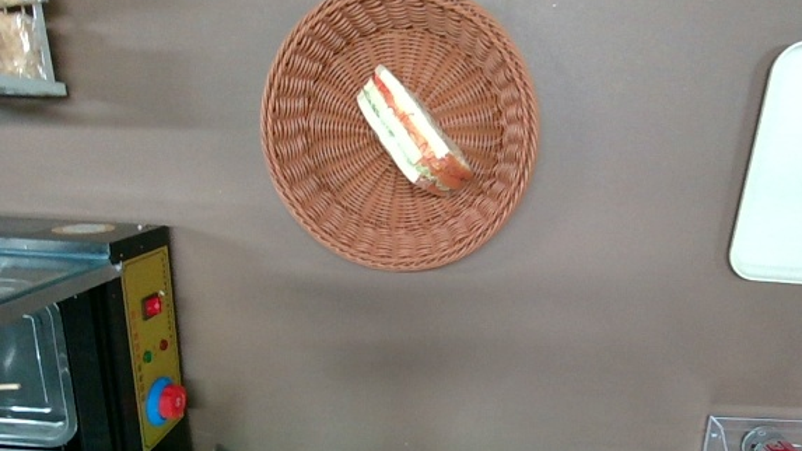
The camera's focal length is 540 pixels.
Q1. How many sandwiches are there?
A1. There is one sandwich.

Q2. The sandwich at pixel (x=416, y=132) is how far from the camera? Report lengths in cm. Format: JSON
A2. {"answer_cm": 52.1}

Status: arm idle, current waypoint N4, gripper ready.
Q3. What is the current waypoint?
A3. The current waypoint is N4.

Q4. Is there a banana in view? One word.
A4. No

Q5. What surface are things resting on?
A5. They are on a plain, smooth grey surface.

